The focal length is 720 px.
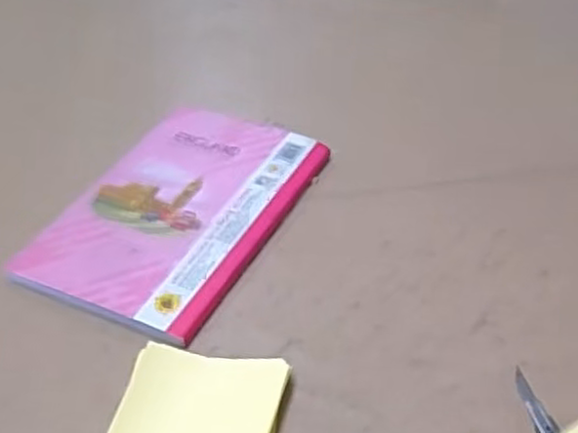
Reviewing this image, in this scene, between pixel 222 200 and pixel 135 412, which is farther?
pixel 222 200

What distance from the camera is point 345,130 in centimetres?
77.1

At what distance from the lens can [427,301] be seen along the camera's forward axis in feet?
1.90

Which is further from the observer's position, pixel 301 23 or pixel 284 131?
pixel 301 23

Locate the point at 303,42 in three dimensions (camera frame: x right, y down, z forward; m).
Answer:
(0.021, -0.202, 0.892)

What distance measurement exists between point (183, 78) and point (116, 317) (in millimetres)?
353

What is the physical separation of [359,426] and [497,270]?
183mm

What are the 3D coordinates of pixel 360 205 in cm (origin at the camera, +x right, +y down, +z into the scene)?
(6.7, -0.9, 66.2)

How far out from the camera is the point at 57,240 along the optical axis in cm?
64.4

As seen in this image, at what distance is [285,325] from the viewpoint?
0.58 metres

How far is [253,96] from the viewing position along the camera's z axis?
32.40 inches

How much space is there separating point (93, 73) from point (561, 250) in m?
0.54

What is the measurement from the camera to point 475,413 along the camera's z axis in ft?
1.65

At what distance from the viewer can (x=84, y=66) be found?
0.85 m

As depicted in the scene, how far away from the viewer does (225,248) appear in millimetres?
623

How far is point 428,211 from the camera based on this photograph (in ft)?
2.14

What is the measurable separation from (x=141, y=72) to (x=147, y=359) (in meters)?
0.41

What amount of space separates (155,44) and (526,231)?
489mm

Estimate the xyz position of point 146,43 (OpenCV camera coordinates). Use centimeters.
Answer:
(-15.5, -19.1, 88.3)

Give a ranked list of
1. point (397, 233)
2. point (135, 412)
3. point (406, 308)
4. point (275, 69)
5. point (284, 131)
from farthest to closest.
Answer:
point (275, 69), point (284, 131), point (397, 233), point (406, 308), point (135, 412)

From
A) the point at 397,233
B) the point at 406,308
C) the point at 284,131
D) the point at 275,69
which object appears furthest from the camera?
the point at 275,69

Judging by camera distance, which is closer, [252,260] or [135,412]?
[135,412]

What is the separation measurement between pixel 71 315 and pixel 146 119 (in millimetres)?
281
